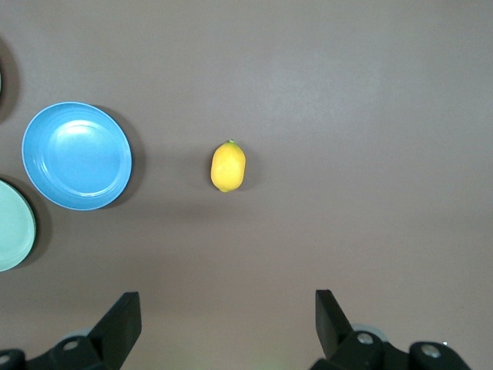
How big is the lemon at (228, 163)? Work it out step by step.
True size ≈ 9.2 cm
Edges: (224, 192), (232, 140)
Size in the image = √((232 - 224)² + (192 - 140)²) = 53 px
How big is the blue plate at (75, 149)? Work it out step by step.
True size ≈ 19.6 cm
Edges: (22, 156), (131, 156)
Size in the image = 131 - 22 = 109 px
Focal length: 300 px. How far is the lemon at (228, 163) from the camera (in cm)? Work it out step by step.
Distance from the camera = focal length × true size / size in the image = 300 × 9.2 / 53 = 52.1 cm
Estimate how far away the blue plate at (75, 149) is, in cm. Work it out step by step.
Distance from the camera = focal length × true size / size in the image = 300 × 19.6 / 109 = 53.9 cm
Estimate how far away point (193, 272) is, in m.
0.612
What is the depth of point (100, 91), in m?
0.540
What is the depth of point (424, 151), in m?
0.561
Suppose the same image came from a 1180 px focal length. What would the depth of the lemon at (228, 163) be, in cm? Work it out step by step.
Distance from the camera = focal length × true size / size in the image = 1180 × 9.2 / 53 = 204.8 cm
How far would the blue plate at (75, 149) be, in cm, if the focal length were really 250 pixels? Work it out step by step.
Distance from the camera = focal length × true size / size in the image = 250 × 19.6 / 109 = 45.0 cm
